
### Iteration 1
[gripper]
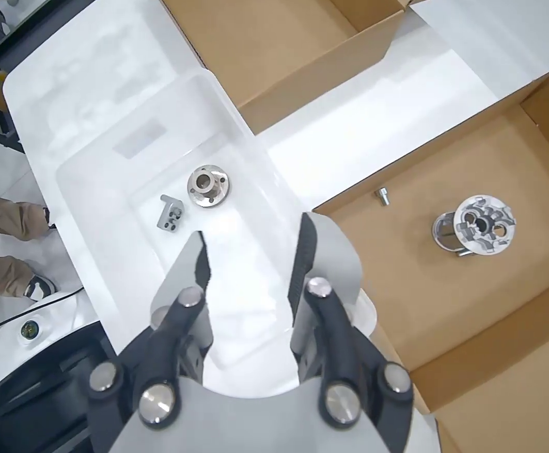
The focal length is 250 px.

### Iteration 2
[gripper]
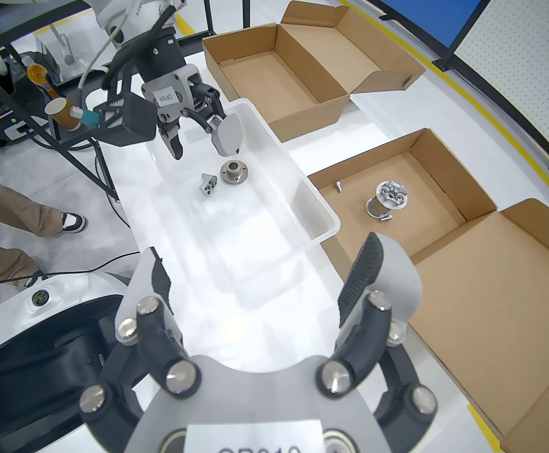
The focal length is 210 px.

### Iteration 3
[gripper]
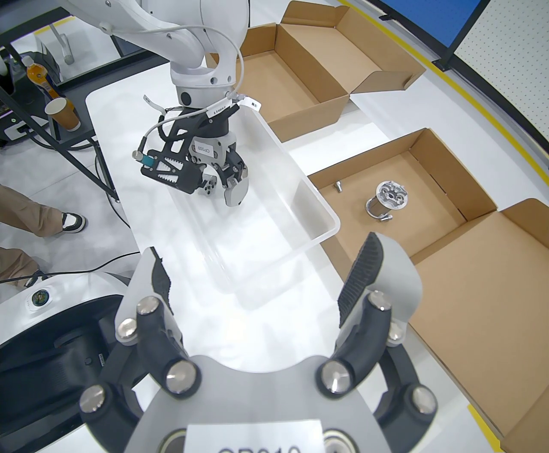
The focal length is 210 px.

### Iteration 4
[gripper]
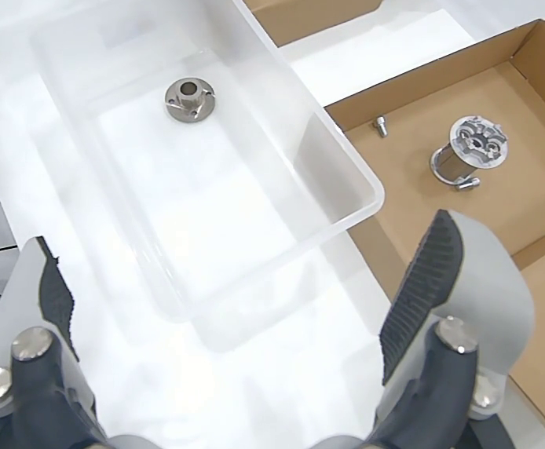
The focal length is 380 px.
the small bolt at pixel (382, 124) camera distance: 421 millimeters.
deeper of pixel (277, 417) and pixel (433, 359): Pixel (277, 417).
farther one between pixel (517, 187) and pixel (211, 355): Pixel (517, 187).
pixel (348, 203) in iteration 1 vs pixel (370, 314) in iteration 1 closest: Pixel (370, 314) in iteration 1.
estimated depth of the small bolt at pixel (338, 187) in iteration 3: 421 millimeters.
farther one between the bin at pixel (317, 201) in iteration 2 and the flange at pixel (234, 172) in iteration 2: The flange.
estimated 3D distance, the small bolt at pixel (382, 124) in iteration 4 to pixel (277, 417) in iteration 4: 313 millimeters.
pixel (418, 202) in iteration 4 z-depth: 399 millimeters.
